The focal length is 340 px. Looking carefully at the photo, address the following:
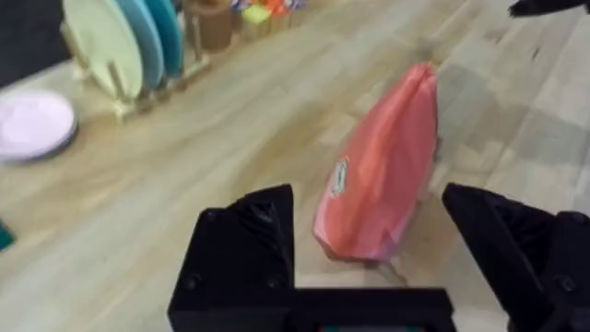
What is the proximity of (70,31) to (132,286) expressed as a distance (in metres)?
0.254

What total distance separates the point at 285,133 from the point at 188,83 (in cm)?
13.0

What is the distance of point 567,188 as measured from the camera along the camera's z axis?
410 millimetres

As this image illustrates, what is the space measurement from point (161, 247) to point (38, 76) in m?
0.248

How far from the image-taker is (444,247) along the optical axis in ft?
1.115

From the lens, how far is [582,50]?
1.956 feet

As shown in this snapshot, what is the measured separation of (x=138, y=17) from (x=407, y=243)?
1.077ft

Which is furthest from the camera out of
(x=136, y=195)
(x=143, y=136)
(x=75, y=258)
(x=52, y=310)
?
(x=143, y=136)

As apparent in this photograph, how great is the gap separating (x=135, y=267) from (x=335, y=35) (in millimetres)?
406

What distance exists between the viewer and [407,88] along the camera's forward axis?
12.53 inches

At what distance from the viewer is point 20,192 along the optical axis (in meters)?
0.298

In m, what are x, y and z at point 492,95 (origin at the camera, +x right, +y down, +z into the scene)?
(0.288, -0.106, 0.483)

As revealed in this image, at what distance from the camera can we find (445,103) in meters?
0.456

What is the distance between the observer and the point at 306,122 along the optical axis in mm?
397

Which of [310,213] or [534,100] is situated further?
[534,100]

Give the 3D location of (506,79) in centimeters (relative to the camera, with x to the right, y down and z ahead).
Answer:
(32.5, -13.6, 50.9)

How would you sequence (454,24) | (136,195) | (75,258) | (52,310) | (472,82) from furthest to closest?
(454,24)
(472,82)
(136,195)
(75,258)
(52,310)

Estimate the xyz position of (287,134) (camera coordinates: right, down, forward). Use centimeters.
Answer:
(-0.6, -4.0, 38.3)

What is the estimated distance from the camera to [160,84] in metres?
0.369

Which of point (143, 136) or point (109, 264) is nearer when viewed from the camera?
point (109, 264)

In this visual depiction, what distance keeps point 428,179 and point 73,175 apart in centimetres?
36.6

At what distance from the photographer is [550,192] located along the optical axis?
40.3 cm

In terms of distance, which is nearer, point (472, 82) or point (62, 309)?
point (62, 309)
